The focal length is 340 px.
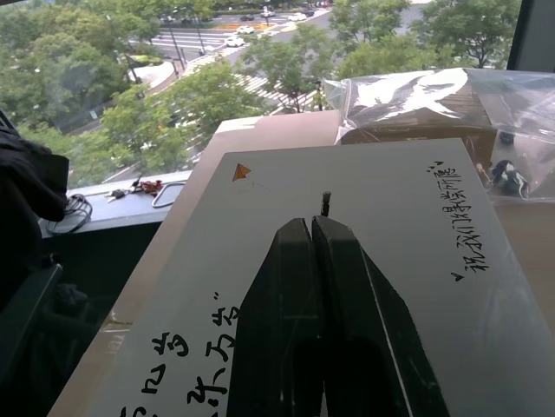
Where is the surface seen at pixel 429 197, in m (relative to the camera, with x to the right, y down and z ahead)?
(0.055, -0.004, 0.127)

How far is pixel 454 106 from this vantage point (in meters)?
0.26

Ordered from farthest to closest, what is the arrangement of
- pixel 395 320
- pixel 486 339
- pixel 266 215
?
pixel 266 215 → pixel 486 339 → pixel 395 320

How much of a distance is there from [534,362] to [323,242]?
2.31 inches

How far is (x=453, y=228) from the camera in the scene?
0.374 feet

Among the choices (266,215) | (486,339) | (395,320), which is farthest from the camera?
(266,215)

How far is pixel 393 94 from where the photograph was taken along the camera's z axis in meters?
0.30

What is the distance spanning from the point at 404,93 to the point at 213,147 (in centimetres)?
32.5

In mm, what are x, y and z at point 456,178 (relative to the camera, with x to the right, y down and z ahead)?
(68, -12, 131)

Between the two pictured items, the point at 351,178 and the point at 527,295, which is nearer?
the point at 527,295

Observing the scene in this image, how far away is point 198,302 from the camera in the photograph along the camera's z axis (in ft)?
0.35

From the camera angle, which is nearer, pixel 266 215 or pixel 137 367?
pixel 137 367

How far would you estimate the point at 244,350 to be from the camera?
0.198 feet

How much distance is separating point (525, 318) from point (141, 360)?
104 millimetres

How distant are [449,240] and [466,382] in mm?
44

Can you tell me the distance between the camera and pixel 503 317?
9.0 centimetres

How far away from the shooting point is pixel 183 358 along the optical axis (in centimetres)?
9.4

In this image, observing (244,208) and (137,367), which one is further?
(244,208)

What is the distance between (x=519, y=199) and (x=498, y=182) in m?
0.02

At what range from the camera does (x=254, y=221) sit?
0.432 ft

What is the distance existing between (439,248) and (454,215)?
0.02 meters

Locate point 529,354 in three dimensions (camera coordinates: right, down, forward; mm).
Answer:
(61, 35, 83)

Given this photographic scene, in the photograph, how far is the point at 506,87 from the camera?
0.27 meters
